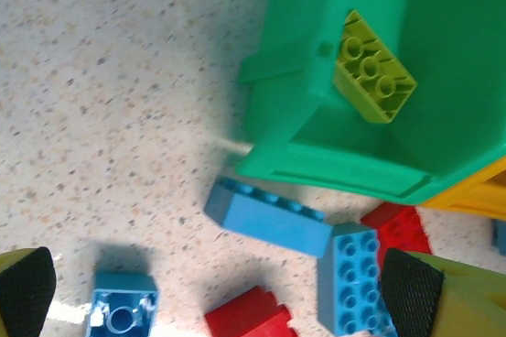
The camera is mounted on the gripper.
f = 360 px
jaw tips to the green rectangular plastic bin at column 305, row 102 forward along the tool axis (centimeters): 6.7
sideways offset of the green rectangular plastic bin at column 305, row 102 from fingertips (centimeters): right by 3.4
